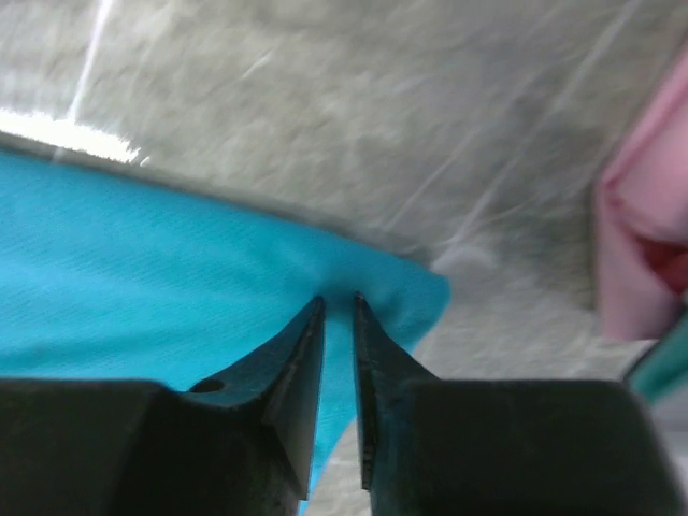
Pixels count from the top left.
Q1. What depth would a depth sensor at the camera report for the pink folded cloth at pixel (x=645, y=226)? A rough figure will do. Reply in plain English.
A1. The pink folded cloth at pixel (x=645, y=226) sits 13 cm from the camera.

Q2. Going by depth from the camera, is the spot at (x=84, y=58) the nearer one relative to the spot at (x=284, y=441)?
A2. no

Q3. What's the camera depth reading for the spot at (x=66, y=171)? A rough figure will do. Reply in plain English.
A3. Along the camera's viewing axis, the spot at (x=66, y=171) is 11 cm out.

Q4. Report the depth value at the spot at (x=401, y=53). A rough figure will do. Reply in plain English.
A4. The camera is separated from the spot at (x=401, y=53) by 11 cm.

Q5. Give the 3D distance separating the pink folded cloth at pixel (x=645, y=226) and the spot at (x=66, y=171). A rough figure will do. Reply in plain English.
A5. The pink folded cloth at pixel (x=645, y=226) and the spot at (x=66, y=171) sit about 17 cm from each other.

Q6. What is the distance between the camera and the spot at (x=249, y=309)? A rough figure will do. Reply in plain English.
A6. The distance from the camera to the spot at (x=249, y=309) is 15 cm.

